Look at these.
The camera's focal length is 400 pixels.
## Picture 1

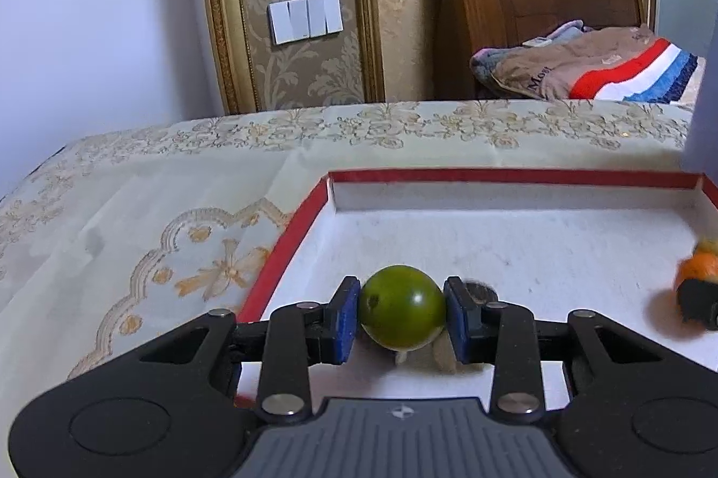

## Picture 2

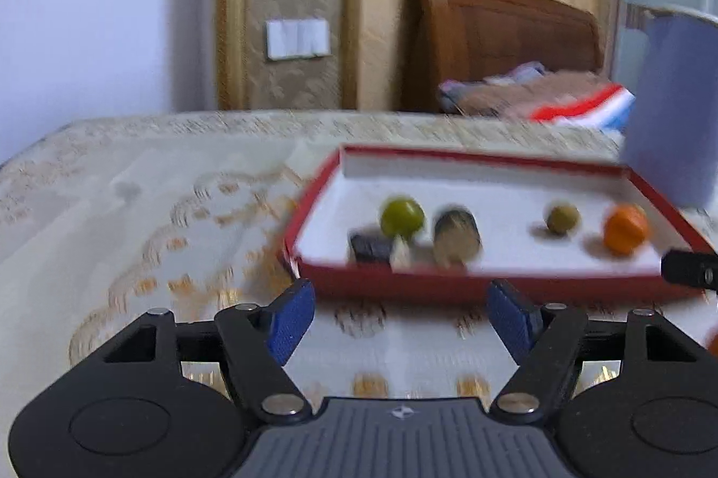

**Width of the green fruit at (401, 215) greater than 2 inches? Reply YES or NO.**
NO

